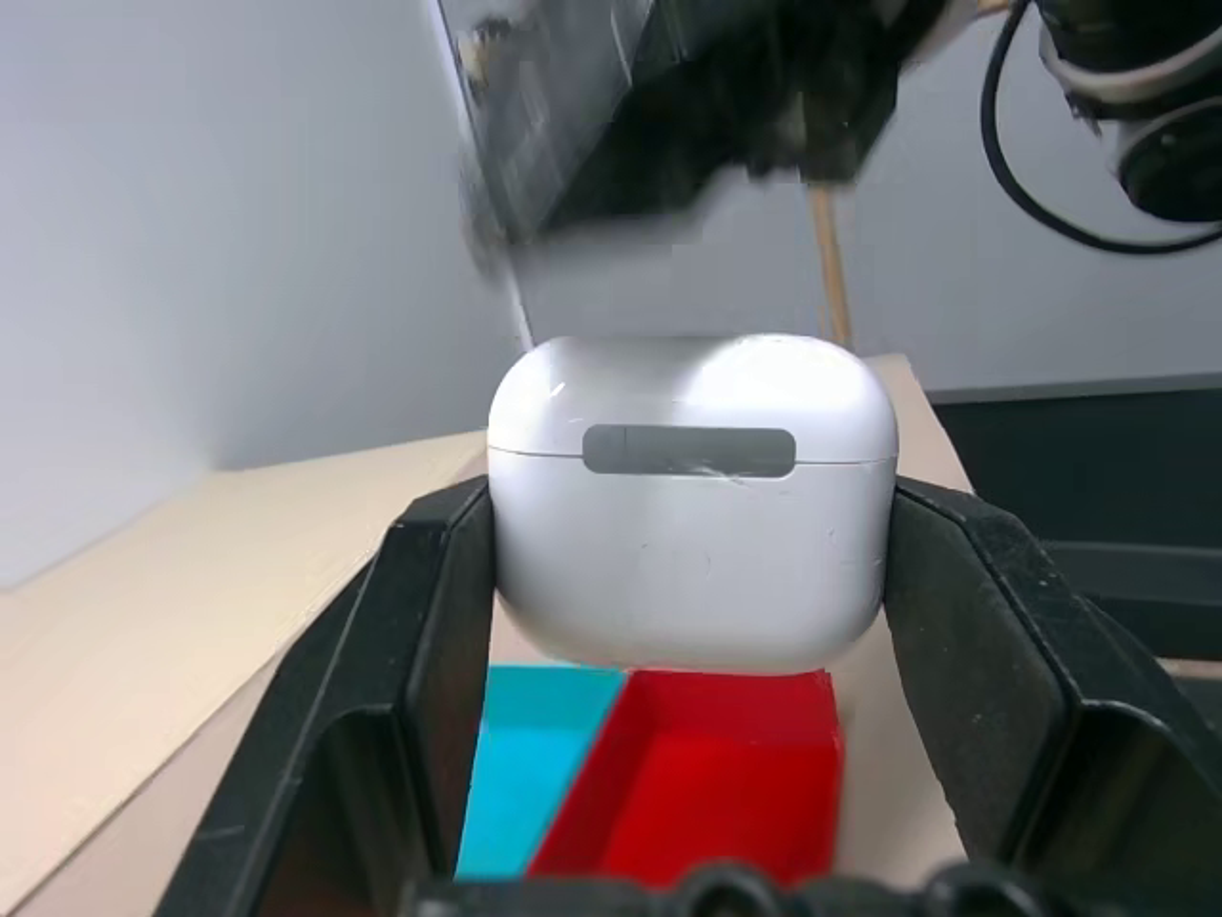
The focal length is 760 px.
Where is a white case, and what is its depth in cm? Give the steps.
Position in the image: (694, 488)
Edge pixels: (495, 503), (890, 503)
Apparent span = 890 - 495 = 395 px
Physical span ≈ 4.8 cm
Depth = focal length × physical span / apparent span = 760 × 4.8 / 395 = 9.2 cm
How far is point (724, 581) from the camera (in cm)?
9.1
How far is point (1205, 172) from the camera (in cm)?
22.5
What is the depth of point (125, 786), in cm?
34.4
